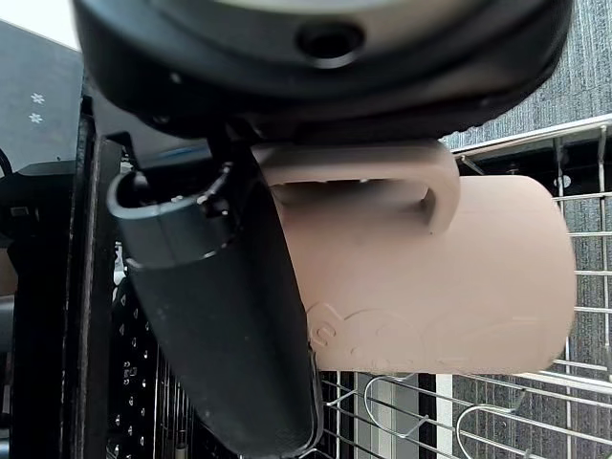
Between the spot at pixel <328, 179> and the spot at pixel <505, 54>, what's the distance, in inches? 1.5 inches.
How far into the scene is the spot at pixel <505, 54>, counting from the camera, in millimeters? 43 millimeters.
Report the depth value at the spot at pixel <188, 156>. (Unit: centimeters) 5.1 centimeters.
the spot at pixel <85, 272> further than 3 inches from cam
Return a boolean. True
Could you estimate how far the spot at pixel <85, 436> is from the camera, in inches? 5.6 inches.
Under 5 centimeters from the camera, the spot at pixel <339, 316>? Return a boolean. False
